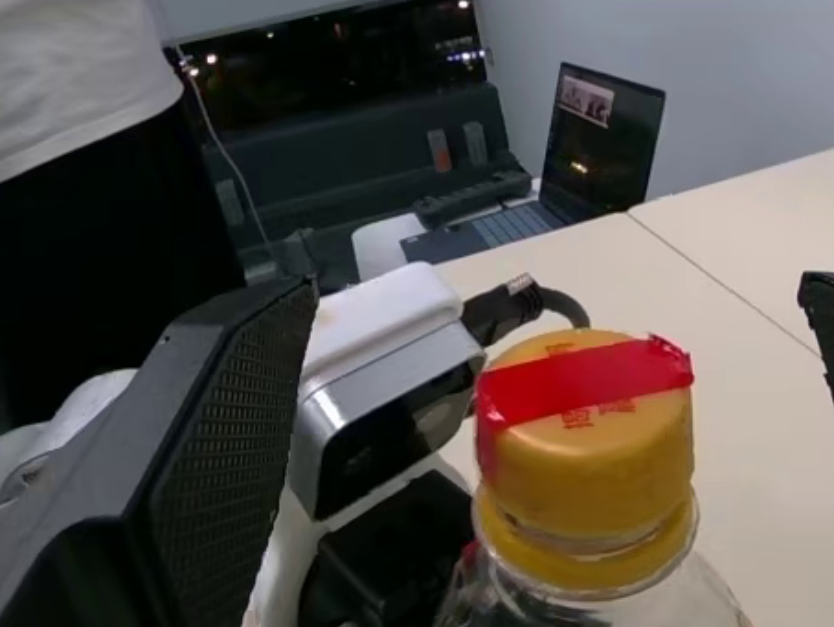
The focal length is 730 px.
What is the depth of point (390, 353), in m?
0.14
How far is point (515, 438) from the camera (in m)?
0.08
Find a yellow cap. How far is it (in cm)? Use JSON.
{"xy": [603, 480], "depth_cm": 8.1}
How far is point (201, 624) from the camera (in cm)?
6.6
